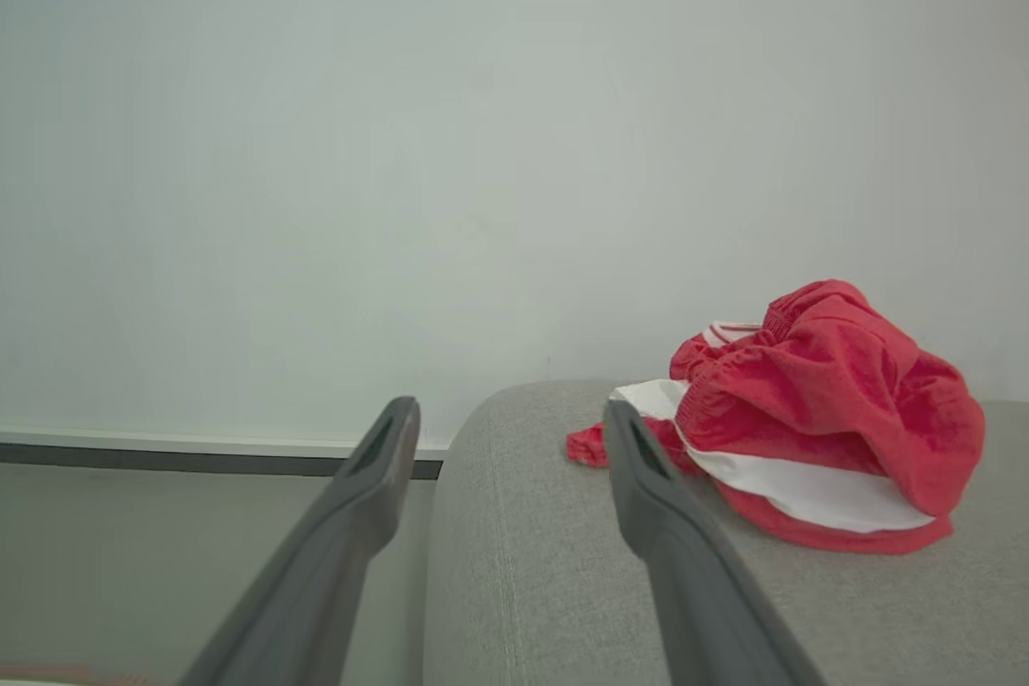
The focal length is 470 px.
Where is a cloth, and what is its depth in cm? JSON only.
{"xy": [826, 420], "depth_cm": 22.4}
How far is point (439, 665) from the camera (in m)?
0.286
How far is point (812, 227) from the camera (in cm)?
65.1
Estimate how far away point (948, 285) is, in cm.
72.1
